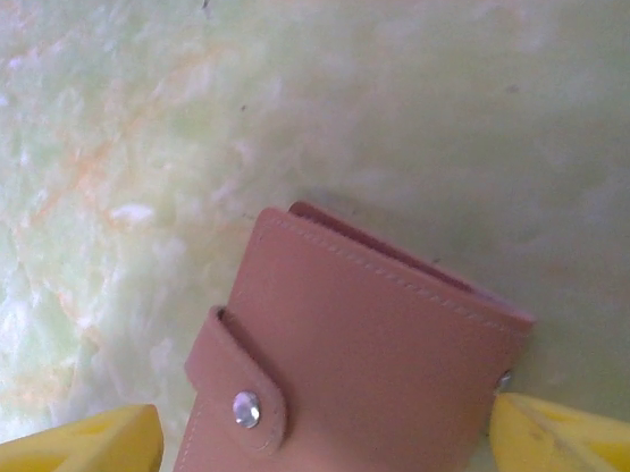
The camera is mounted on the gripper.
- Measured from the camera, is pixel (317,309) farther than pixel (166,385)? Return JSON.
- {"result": false}
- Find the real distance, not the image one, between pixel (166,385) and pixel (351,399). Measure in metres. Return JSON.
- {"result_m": 0.09}
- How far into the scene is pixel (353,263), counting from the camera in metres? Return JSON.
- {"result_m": 0.11}
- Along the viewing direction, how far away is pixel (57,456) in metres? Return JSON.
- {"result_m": 0.07}
